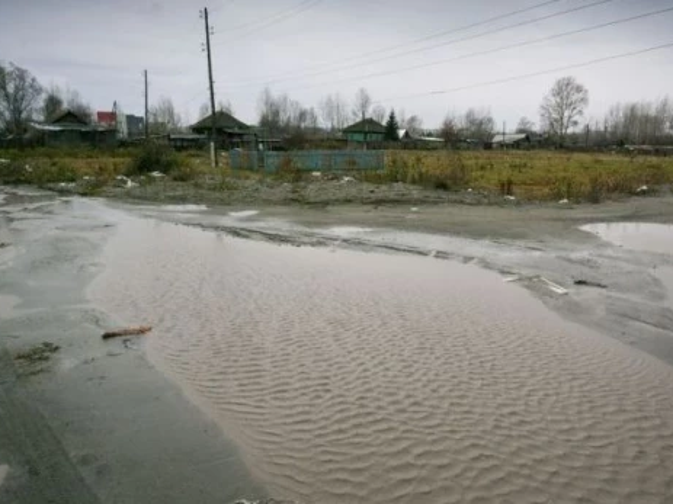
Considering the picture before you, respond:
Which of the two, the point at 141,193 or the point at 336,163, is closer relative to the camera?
the point at 141,193

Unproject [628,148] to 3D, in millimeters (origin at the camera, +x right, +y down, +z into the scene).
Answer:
(41678, -14746, 69864)

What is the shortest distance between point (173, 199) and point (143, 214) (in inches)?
144

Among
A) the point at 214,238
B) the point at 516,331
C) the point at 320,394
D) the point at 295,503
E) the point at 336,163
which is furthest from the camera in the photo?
the point at 336,163

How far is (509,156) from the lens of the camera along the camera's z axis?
50.7 meters

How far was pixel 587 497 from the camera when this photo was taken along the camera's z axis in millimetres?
3273

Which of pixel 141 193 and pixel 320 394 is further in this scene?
pixel 141 193

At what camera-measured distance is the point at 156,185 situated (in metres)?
23.0

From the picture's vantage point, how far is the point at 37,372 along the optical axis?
17.2ft

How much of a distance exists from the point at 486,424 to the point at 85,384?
3.69 metres

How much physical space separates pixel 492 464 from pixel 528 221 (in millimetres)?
11106

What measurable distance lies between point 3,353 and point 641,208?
1718 cm

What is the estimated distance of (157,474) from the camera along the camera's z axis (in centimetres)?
365

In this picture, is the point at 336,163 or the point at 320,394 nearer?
the point at 320,394

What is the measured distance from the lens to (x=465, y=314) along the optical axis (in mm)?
6921

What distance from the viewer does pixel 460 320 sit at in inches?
264

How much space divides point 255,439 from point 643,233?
11.9 meters

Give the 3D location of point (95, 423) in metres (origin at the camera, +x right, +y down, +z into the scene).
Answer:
(-1.93, 1.38, 4.32)

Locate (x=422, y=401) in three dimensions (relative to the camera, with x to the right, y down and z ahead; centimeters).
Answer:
(78, 136, 459)

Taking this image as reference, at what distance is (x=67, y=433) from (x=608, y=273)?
8.19 m

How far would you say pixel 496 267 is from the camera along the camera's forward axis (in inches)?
362

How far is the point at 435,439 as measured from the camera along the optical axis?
3986mm

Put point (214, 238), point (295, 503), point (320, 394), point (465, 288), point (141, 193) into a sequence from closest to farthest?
point (295, 503) → point (320, 394) → point (465, 288) → point (214, 238) → point (141, 193)
